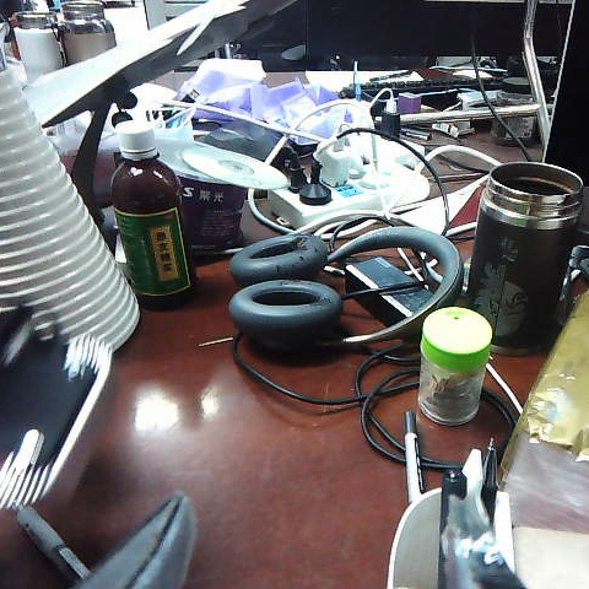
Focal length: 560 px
> What is the depth value of the black pen seen at (411, 432), in inches? Round it.
16
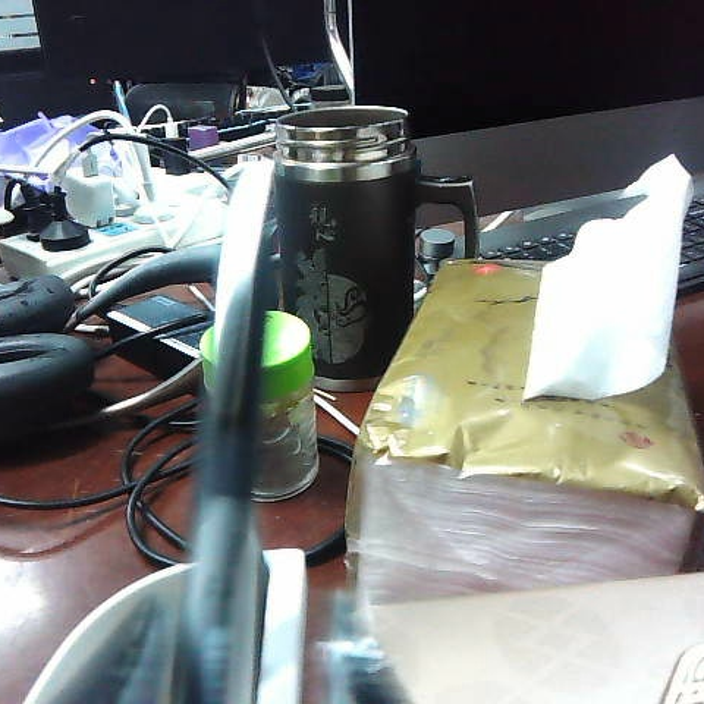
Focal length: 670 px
> What is the depth value of the green cap seen at (286, 351), in inches? Round it.
11
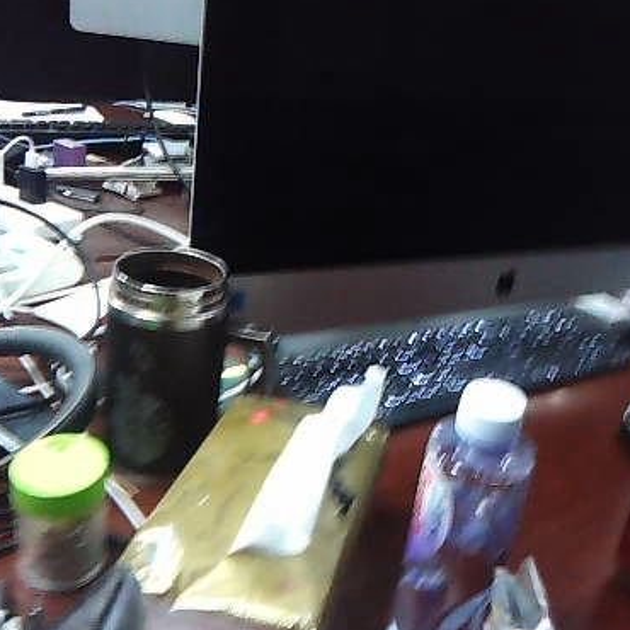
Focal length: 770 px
> What is the depth value of the green cap seen at (58, 475), in inches? Round it.
17
